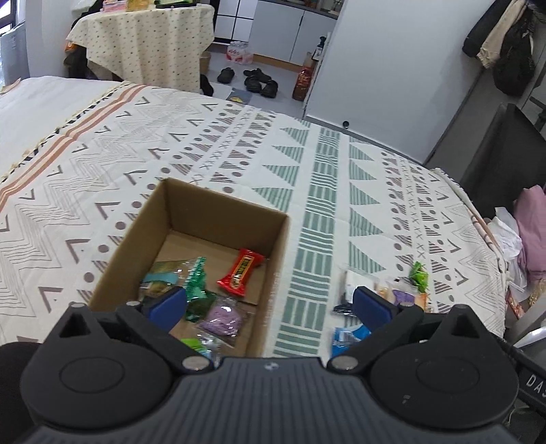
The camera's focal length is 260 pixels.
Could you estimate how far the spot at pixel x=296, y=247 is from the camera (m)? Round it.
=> I'd estimate 0.38 m.
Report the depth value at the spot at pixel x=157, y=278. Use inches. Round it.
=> Maybe 10 in.
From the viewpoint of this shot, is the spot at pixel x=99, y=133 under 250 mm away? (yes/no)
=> No.
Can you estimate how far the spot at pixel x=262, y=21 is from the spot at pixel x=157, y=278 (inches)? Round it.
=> Looks like 109 in.
